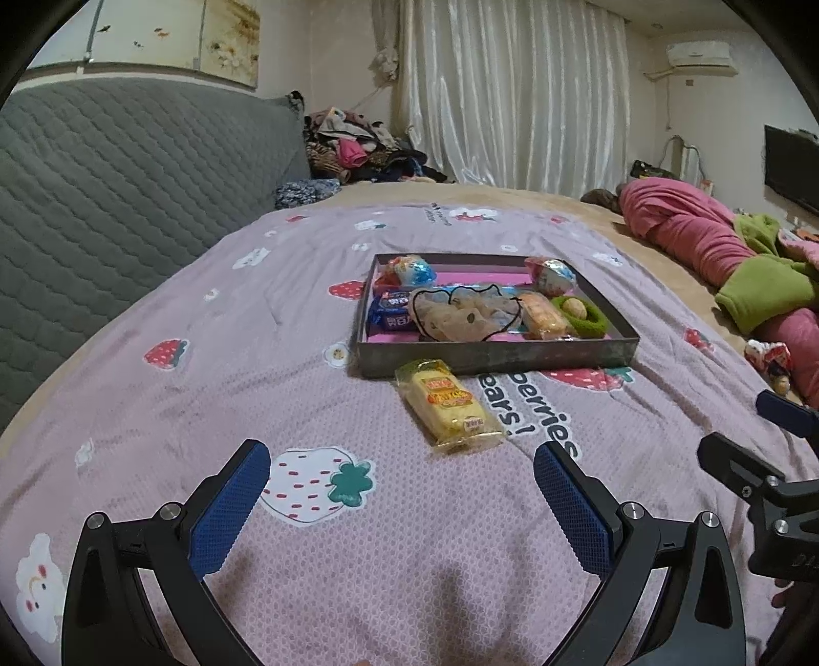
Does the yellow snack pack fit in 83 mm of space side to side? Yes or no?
yes
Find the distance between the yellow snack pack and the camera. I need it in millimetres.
222 mm
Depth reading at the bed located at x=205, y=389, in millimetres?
249 mm
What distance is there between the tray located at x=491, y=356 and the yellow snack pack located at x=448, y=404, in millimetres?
84 mm
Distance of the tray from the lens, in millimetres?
282 mm
